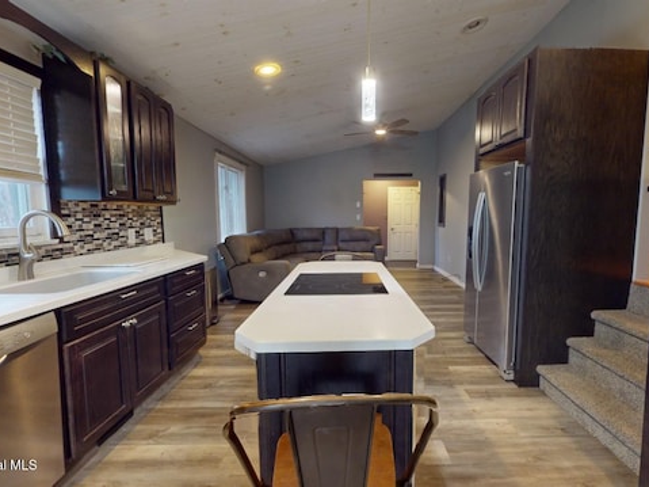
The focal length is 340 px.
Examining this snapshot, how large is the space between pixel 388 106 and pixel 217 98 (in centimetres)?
256

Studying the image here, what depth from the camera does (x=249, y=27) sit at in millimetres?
2302

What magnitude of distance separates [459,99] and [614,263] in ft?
12.4

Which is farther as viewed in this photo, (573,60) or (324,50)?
(324,50)

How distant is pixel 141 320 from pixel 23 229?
0.77m

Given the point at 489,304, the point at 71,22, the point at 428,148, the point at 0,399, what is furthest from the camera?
the point at 428,148

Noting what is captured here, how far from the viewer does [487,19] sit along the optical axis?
287 cm

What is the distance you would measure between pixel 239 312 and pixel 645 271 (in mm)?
4071

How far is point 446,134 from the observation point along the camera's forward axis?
631 cm

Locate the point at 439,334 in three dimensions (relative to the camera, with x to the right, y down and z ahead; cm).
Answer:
(121, 94, 341)

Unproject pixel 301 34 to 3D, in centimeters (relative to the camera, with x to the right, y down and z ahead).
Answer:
(-15, -153, 250)

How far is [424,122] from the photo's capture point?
6311 millimetres

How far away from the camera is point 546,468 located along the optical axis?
1603 millimetres

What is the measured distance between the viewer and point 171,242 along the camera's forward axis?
360cm

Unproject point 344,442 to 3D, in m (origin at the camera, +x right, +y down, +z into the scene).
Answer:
(0.05, 0.45, 0.76)

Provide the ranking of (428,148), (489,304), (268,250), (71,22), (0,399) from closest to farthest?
(0,399) < (71,22) < (489,304) < (268,250) < (428,148)

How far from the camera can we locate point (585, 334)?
2.31m

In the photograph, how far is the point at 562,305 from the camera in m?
2.29

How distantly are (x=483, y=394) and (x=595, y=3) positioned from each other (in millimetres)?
3189

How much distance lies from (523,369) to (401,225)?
6.63 m

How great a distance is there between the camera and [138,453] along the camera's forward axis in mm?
1916

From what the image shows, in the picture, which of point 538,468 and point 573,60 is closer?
point 538,468

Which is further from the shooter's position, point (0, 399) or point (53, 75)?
point (53, 75)
